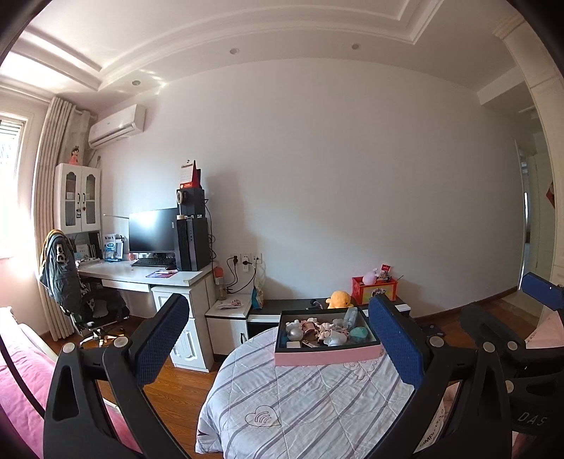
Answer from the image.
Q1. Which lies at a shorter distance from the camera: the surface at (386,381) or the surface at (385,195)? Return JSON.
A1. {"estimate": "surface at (386,381)"}

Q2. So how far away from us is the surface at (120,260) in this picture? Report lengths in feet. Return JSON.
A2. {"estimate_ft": 5.8}

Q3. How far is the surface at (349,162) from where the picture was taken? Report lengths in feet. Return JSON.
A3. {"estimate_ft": 5.4}

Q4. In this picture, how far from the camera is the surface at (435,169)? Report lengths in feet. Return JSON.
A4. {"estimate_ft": 5.2}

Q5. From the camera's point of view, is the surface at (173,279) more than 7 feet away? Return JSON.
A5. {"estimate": false}

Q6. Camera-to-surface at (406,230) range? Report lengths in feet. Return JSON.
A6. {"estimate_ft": 5.3}

